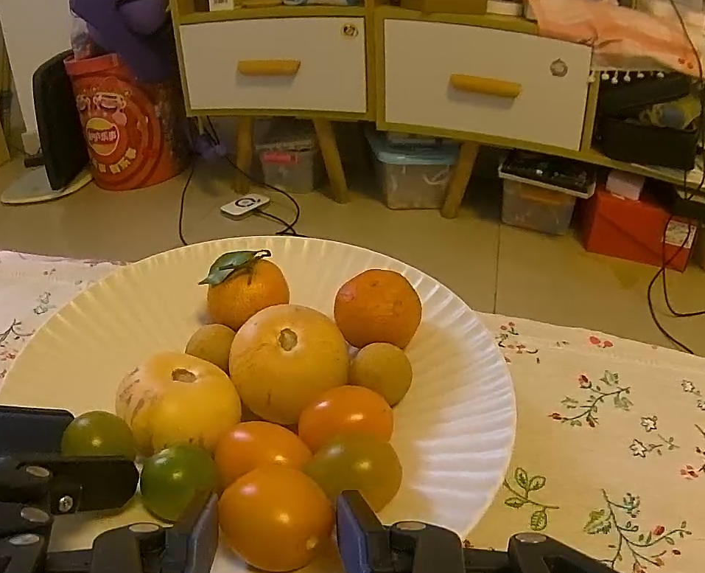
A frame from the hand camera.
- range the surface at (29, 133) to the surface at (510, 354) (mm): 1715
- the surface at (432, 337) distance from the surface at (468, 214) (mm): 900
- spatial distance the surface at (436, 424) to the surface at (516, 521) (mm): 50
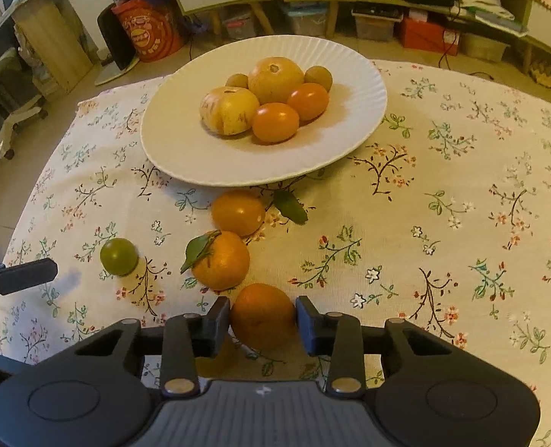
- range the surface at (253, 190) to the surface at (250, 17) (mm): 1015
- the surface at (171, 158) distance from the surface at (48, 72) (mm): 1676
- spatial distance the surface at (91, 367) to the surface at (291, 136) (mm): 203
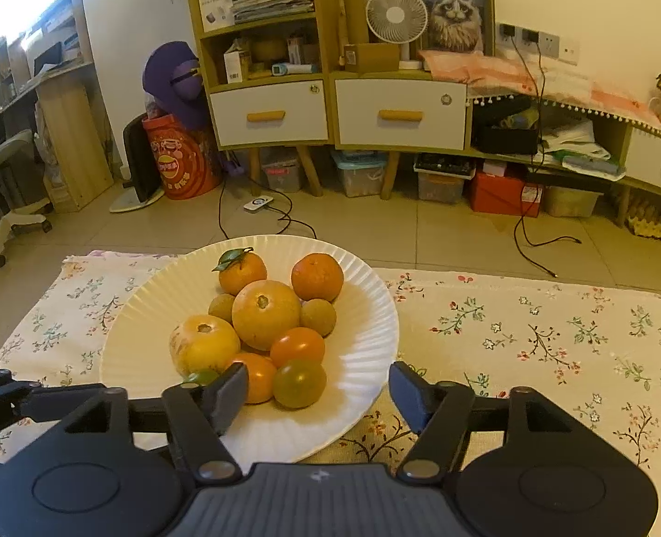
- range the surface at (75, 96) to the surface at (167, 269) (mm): 1654
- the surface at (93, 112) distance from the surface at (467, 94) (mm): 1727
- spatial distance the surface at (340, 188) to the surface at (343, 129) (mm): 240
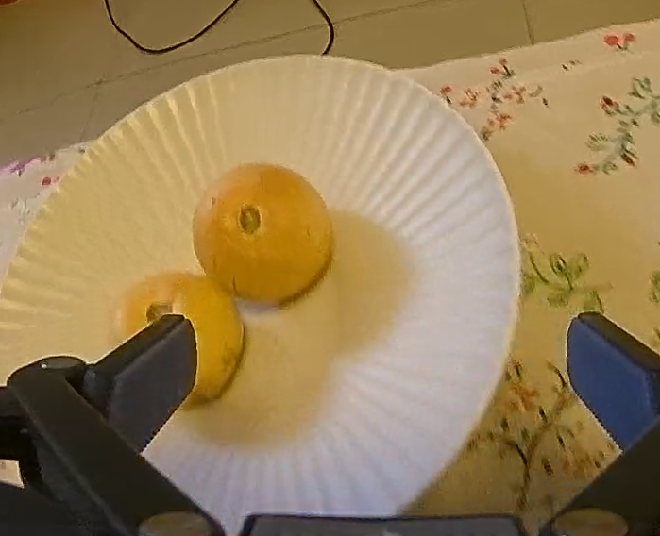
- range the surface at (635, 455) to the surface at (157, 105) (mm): 270
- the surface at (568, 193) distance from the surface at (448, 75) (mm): 87
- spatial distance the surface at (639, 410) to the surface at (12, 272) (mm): 256
